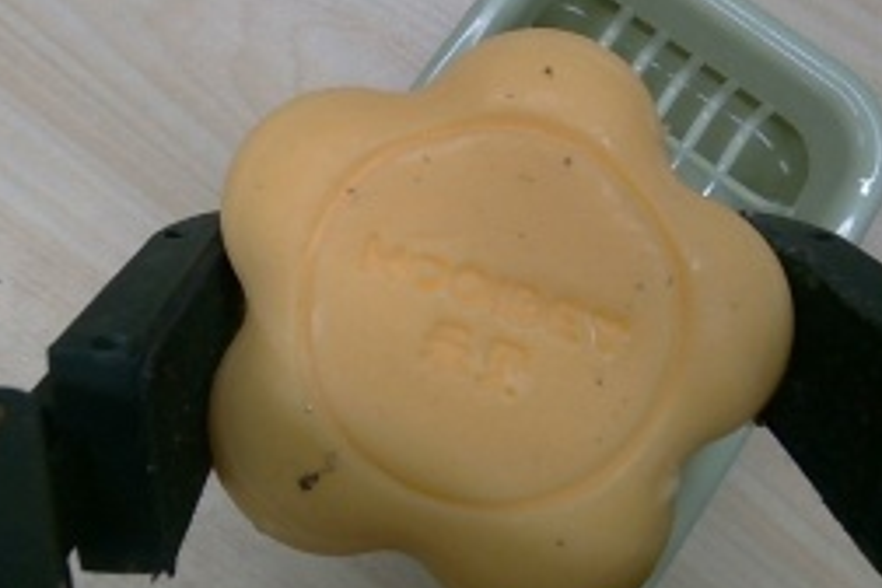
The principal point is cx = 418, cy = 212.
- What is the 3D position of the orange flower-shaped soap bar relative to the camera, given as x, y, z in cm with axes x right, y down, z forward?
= (0.9, 1.2, 7.2)
